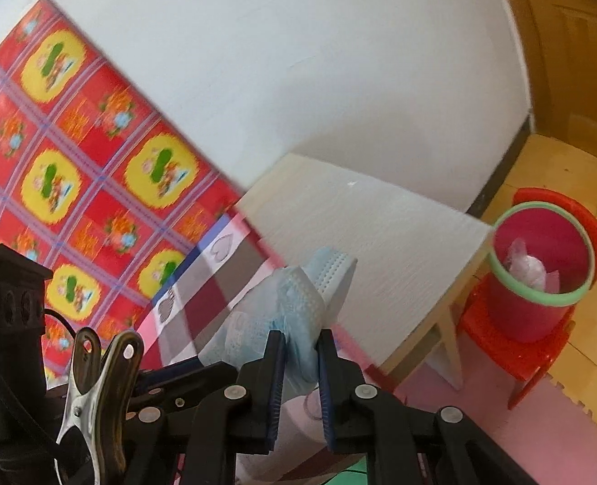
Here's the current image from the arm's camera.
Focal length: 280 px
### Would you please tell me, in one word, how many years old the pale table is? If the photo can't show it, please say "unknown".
Unknown

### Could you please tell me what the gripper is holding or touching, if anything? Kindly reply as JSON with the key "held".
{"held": "light blue face mask"}

### how far apart the pale wooden table near (392, 253) and the spot at (262, 382)
Use m.
0.202 meters.

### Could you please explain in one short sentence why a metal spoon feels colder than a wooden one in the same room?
Metal conducts heat away from your hand faster than wood does.

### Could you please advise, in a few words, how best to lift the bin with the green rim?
Grip the rim, keep it upright

